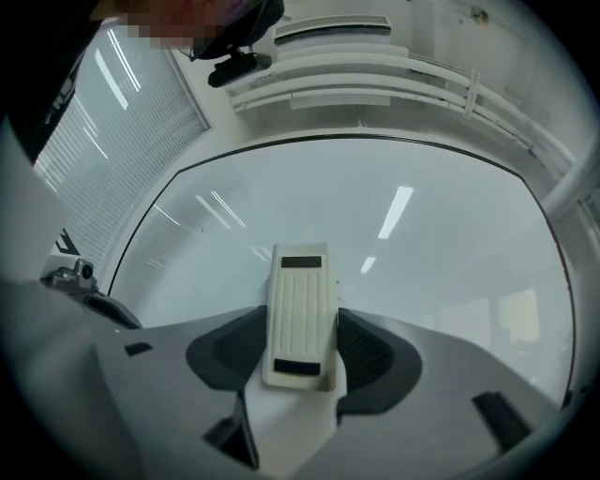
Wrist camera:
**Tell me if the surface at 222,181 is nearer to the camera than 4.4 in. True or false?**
False.

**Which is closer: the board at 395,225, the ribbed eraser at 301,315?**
The ribbed eraser.

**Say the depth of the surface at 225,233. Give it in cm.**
18.4 cm.

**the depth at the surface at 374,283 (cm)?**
11.5 cm.

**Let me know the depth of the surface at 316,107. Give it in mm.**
1085 mm.

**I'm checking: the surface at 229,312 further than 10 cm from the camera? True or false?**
True.

